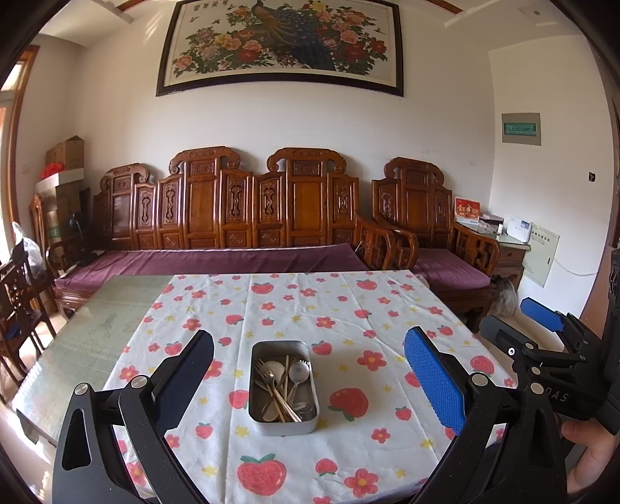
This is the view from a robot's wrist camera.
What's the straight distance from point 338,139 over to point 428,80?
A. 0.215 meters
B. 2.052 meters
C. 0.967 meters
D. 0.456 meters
C
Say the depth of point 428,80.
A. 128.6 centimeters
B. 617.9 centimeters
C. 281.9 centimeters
A
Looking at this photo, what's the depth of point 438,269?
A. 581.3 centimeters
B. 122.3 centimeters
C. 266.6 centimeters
B
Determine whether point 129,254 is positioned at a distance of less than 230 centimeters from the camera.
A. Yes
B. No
A
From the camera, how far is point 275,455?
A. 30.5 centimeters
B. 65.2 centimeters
A
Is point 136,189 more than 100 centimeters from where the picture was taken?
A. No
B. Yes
B
